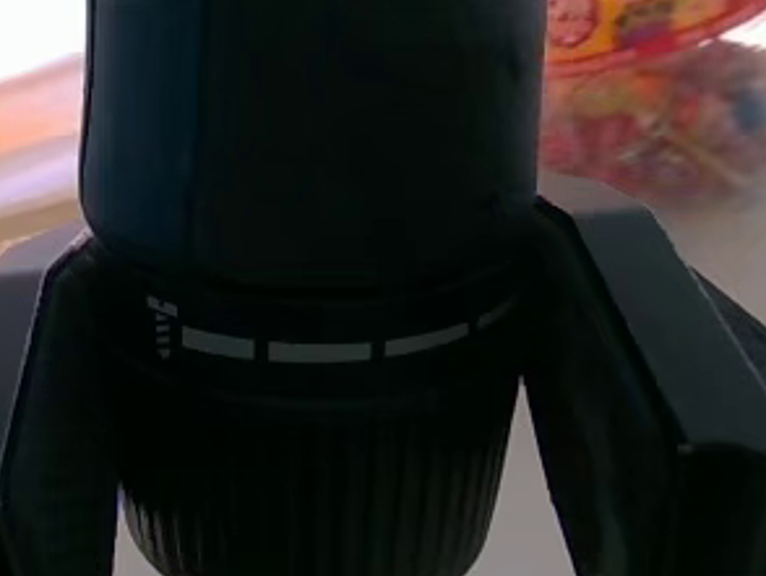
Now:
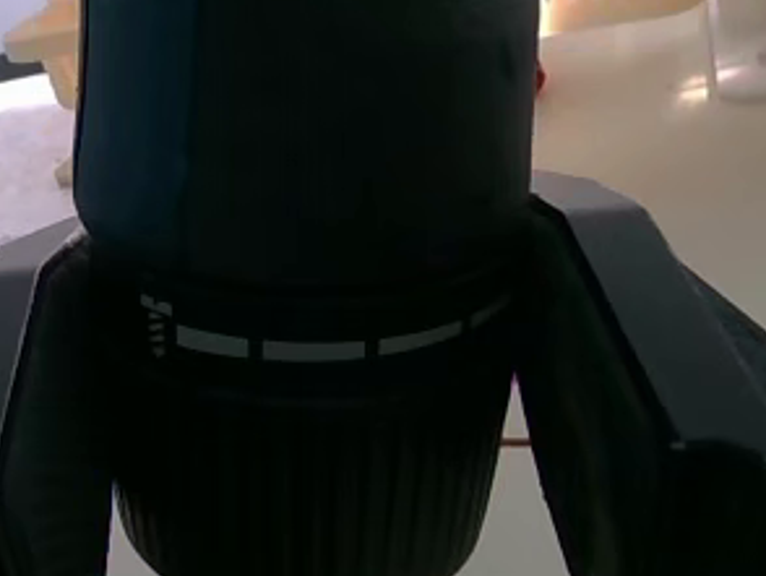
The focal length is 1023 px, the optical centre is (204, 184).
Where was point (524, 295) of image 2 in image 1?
on the gripper
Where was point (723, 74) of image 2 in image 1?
hidden
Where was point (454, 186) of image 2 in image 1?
on the gripper
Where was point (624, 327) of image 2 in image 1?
on the gripper
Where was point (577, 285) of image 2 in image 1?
on the gripper
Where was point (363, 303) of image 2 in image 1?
on the gripper
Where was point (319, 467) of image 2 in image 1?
on the gripper
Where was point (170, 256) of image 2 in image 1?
on the gripper
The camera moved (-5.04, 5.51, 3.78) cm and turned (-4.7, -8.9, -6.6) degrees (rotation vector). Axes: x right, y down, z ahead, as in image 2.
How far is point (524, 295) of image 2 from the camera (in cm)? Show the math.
In image 1: it moves with the camera, so can't triangulate
Depth by eye ≈ 8.6 cm
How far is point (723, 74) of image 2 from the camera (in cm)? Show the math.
In image 1: hidden, so can't triangulate
Depth by eye ≈ 47.2 cm
